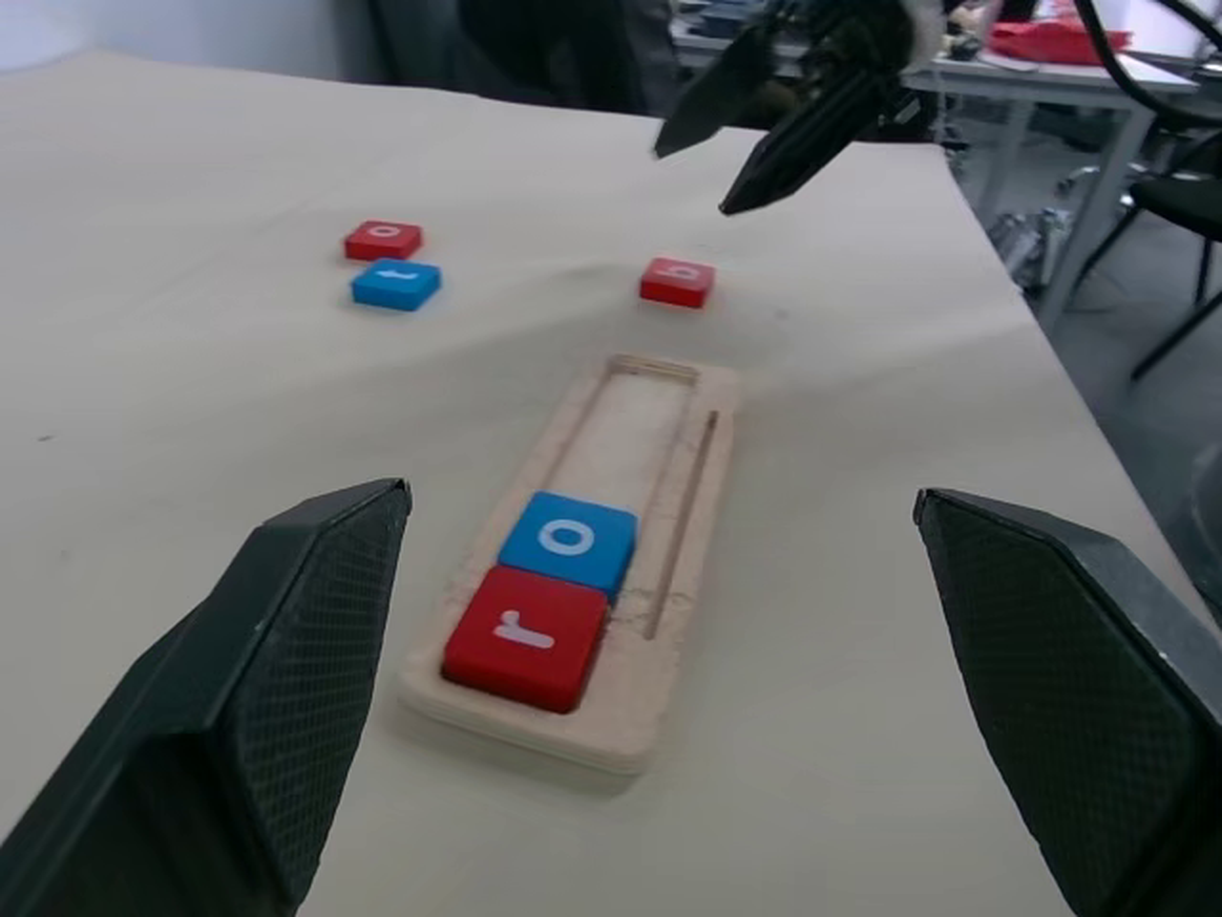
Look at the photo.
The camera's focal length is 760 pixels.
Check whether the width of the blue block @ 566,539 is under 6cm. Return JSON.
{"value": true}

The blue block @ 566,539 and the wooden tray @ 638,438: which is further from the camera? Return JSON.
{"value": "wooden tray"}

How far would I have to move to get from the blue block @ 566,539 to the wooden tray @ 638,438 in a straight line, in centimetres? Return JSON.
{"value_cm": 6.7}

